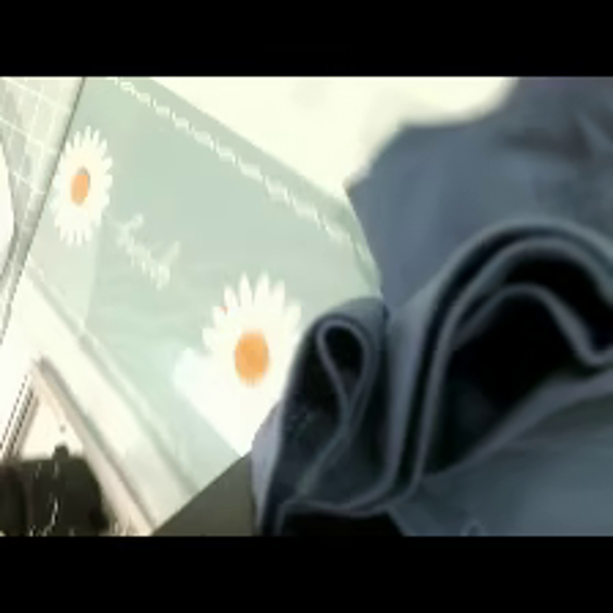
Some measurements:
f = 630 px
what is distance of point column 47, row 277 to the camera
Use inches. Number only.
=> 27.8
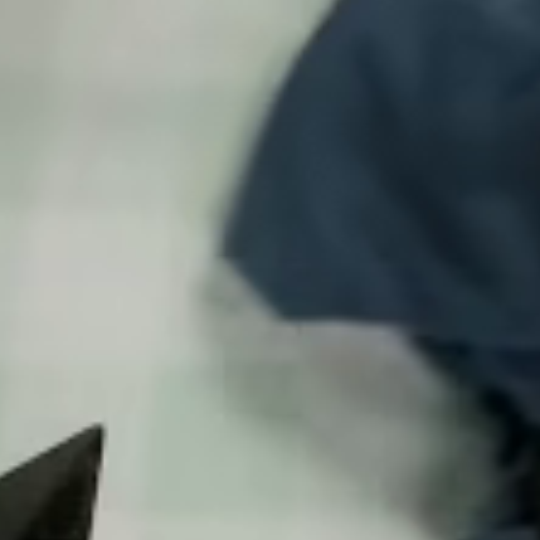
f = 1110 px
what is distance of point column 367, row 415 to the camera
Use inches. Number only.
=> 12.4
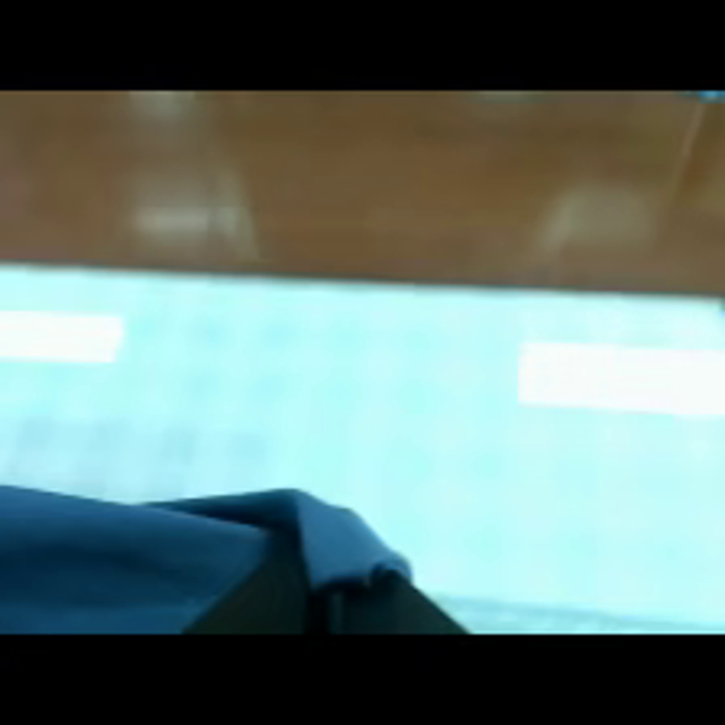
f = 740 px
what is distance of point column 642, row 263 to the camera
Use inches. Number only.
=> 28.3
